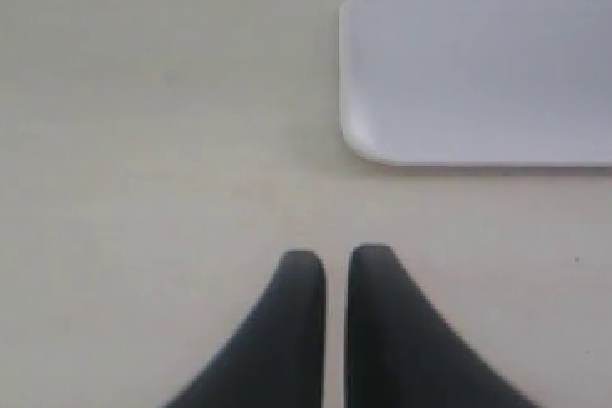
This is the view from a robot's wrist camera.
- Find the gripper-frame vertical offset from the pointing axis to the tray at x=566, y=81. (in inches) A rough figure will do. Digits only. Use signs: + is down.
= 3
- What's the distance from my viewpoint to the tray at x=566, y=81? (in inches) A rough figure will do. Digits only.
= 20
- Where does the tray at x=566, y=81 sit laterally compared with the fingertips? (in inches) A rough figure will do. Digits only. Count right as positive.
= 5
